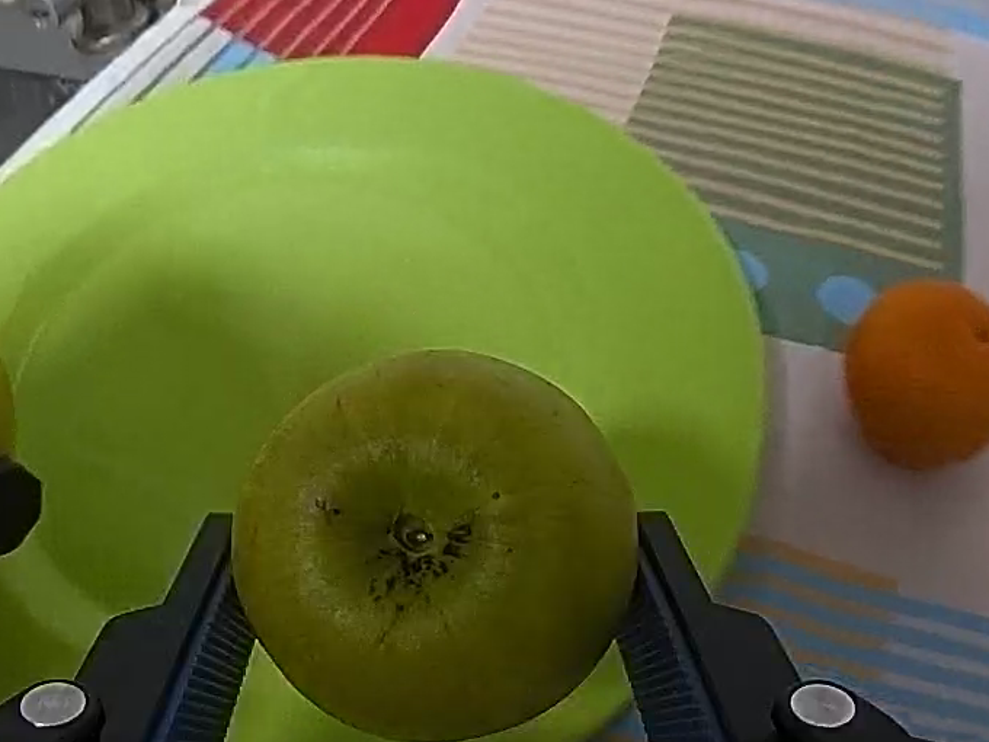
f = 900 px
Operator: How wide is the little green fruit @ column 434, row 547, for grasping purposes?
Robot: about 4.6 centimetres
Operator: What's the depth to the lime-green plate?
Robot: about 23.8 centimetres
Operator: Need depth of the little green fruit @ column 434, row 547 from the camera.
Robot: about 9.3 centimetres
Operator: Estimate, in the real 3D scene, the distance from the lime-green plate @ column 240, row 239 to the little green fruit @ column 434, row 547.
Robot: about 15.9 centimetres
